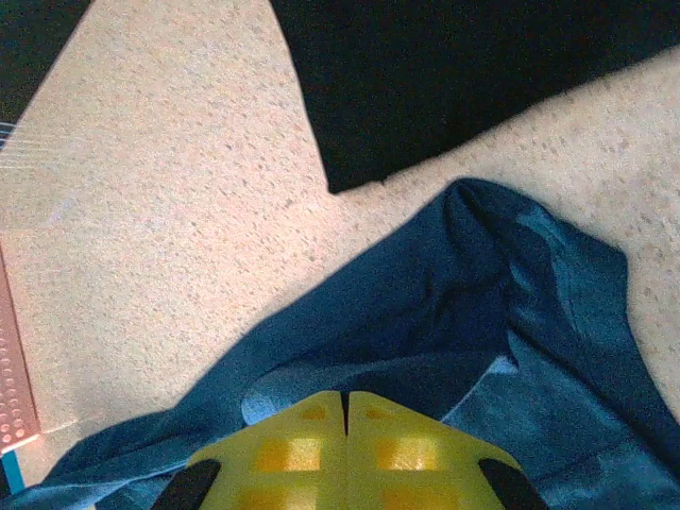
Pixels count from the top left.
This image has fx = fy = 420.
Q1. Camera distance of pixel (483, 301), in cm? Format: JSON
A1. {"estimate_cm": 23.1}

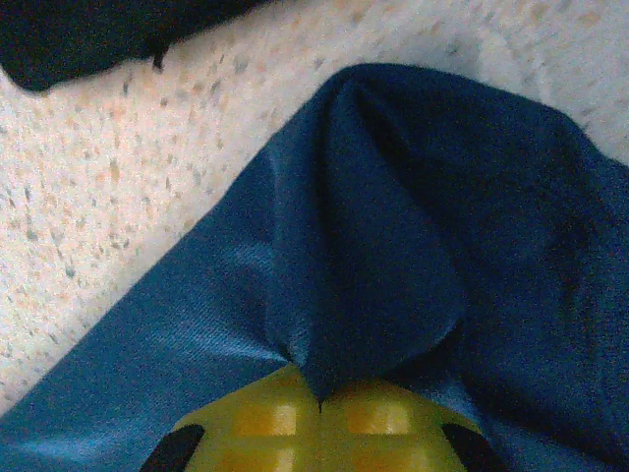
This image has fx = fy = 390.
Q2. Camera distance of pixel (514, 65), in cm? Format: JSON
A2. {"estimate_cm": 8.1}

